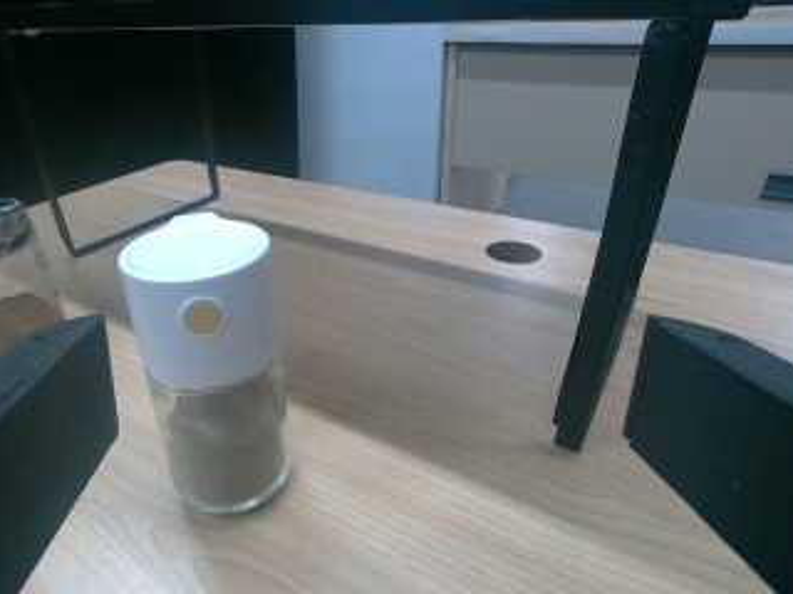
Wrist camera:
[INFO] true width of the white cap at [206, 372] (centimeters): 7.4
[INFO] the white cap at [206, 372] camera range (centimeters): 27.5
